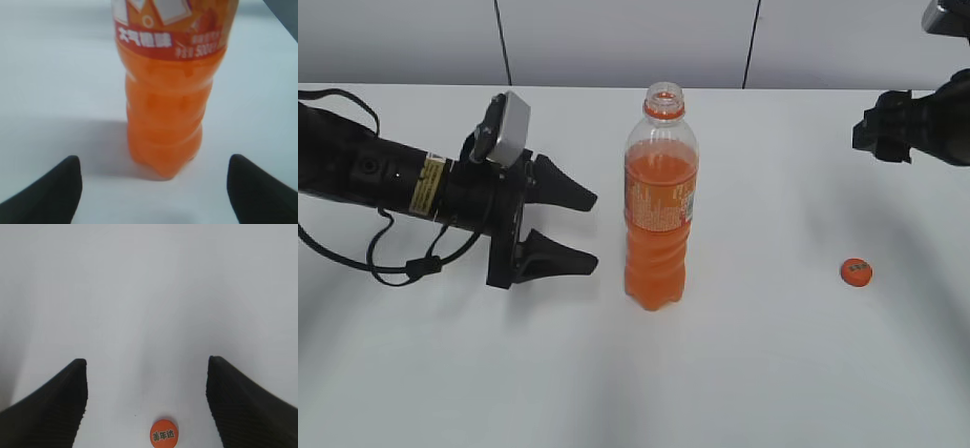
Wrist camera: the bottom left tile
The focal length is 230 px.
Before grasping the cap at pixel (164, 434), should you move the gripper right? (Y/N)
Y

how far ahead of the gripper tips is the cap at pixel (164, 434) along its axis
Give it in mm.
62mm

